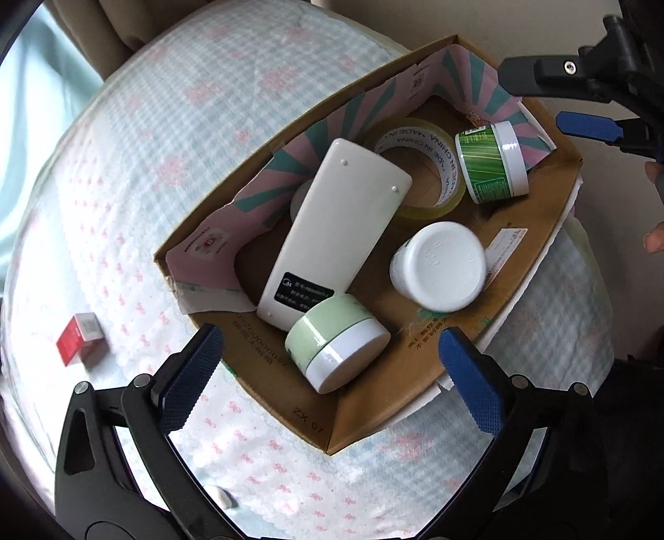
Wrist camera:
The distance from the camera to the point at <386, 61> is 10.0 inches.
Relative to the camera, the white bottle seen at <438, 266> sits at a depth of 4.9 inches.
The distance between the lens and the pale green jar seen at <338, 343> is 6.2 inches.
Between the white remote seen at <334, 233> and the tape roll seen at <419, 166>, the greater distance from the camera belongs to the tape roll.
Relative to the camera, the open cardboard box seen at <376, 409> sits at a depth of 5.3 inches.
